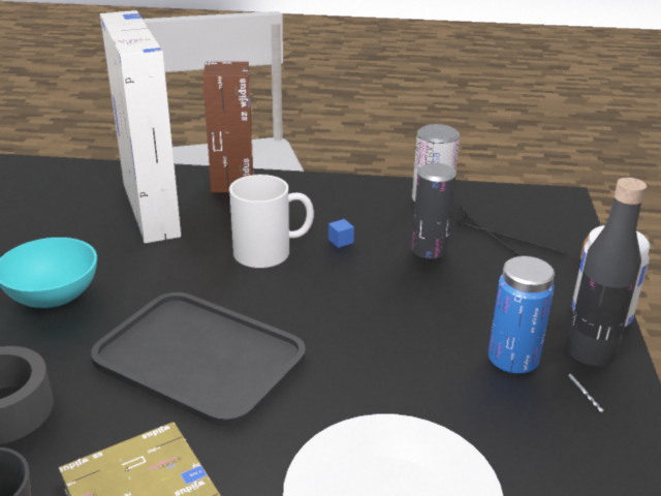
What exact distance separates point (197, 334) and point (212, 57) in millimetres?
1450

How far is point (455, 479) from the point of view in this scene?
0.79 meters

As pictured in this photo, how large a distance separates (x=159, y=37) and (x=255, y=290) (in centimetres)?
135.2

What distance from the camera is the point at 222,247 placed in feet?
3.84

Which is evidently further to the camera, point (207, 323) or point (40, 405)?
point (207, 323)

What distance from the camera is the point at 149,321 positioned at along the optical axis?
1.01 meters

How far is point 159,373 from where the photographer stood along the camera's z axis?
927mm

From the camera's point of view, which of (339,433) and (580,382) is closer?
(339,433)

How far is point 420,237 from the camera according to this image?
44.52 inches

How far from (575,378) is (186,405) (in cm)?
45.3

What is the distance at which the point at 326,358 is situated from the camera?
96.0 centimetres

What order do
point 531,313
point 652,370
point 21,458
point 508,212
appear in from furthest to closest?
point 508,212
point 652,370
point 531,313
point 21,458

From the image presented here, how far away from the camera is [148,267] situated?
3.681 feet

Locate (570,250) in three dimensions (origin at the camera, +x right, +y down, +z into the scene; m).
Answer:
(0.357, 0.004, 1.176)

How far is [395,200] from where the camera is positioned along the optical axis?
129.8 centimetres

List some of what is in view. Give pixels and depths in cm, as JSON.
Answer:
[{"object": "can", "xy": [433, 210], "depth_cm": 110.1}, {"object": "jar", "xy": [521, 314], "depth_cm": 88.9}, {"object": "box", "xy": [142, 123], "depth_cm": 108.0}]

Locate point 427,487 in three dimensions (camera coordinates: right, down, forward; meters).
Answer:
(0.096, 0.238, 0.789)

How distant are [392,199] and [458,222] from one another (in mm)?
122
